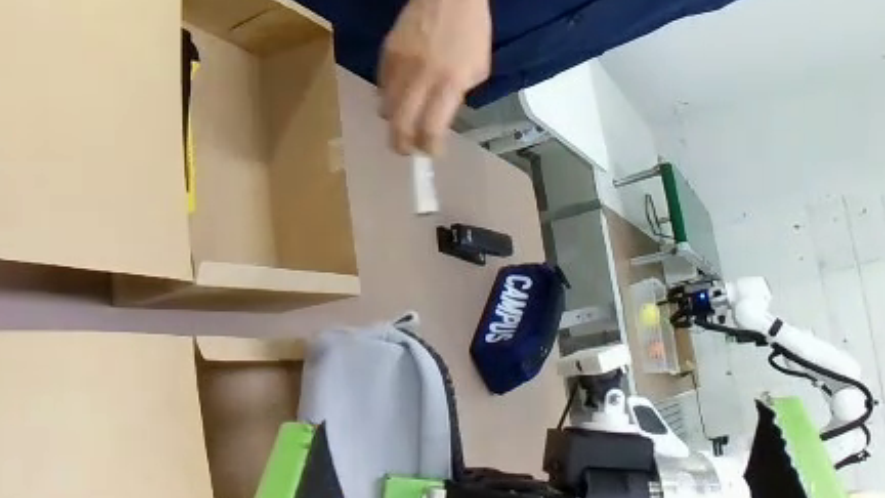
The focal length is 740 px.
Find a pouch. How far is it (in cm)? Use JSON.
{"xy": [519, 326], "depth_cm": 98.2}
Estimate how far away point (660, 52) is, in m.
3.391
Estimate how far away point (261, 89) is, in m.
0.651
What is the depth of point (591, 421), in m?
0.509
